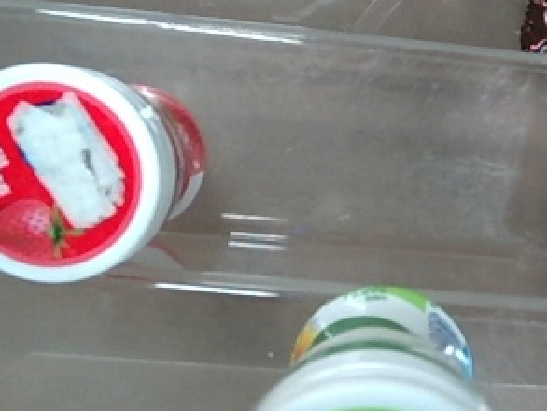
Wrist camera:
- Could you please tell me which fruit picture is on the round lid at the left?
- A picture of a strawberry is on the round lid at the left.
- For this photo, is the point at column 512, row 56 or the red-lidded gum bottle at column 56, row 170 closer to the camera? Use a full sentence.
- The red-lidded gum bottle at column 56, row 170 is closer to the camera.
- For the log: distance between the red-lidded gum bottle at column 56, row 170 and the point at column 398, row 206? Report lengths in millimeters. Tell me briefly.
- About 196 millimetres apart.
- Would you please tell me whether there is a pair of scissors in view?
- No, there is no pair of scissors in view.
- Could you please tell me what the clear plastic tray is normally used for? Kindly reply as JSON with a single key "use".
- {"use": "holding and organizing items"}
